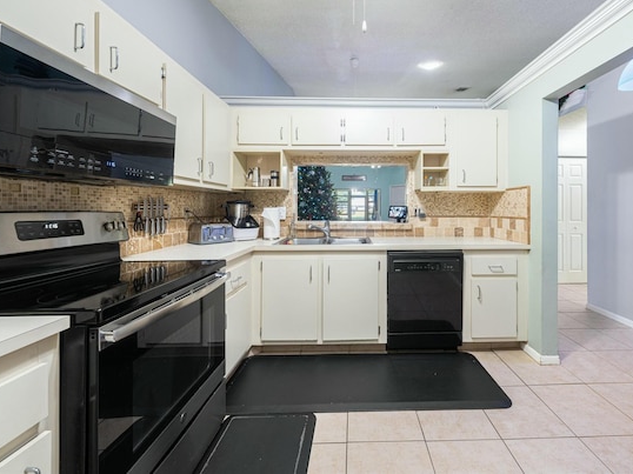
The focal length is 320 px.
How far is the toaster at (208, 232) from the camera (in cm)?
249.7
